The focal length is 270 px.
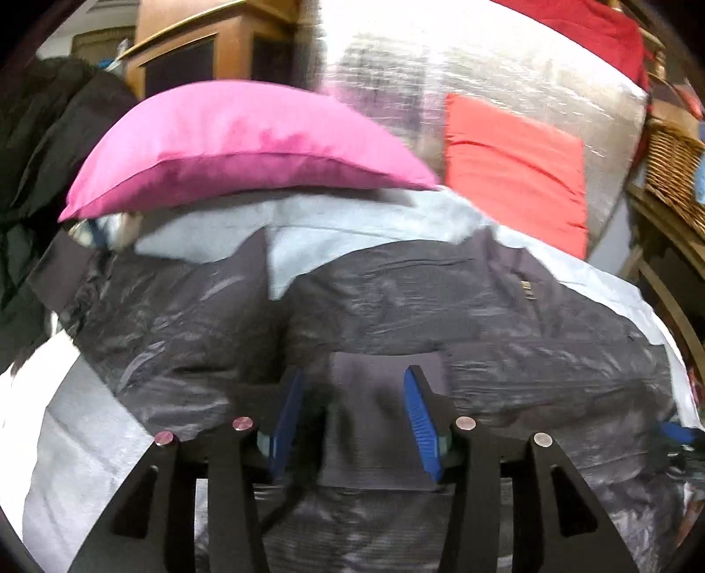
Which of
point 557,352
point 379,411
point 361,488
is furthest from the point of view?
point 557,352

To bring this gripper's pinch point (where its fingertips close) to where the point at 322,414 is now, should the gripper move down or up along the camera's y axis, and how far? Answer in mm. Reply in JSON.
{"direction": "down", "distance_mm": 35}

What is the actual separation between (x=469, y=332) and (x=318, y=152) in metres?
0.219

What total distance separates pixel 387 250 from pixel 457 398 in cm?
16.4

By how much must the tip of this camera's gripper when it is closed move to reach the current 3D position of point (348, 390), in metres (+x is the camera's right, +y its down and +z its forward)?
(-0.002, 0.022, 0.042)

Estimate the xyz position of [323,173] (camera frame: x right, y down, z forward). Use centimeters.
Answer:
(-2.8, -12.8, 24.2)

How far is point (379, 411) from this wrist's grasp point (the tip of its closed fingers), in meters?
0.050

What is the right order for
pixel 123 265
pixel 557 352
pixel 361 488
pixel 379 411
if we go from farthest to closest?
1. pixel 123 265
2. pixel 557 352
3. pixel 379 411
4. pixel 361 488

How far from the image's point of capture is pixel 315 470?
5.53 inches

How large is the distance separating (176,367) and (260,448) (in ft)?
0.347

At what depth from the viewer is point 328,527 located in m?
0.122

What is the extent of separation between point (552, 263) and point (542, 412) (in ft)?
1.049

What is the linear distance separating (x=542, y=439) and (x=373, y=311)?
7.61 inches

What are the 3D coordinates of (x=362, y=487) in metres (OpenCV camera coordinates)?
(0.006, 0.108, 0.134)

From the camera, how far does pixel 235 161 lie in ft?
0.661

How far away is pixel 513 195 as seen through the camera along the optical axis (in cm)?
45.4

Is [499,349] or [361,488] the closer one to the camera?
[361,488]

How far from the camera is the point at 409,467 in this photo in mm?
139

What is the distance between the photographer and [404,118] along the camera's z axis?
58.0cm

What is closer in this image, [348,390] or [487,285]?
[348,390]

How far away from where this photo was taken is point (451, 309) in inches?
9.89

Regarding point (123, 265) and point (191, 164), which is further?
point (123, 265)

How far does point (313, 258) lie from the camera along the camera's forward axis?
10.90 inches

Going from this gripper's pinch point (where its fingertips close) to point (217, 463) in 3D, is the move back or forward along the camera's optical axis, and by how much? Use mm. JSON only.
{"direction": "back", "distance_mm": 75}

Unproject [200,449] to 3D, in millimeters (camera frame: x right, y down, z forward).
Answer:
(-47, 45, 66)

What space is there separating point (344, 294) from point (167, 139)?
23.4cm

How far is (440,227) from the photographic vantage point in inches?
12.65
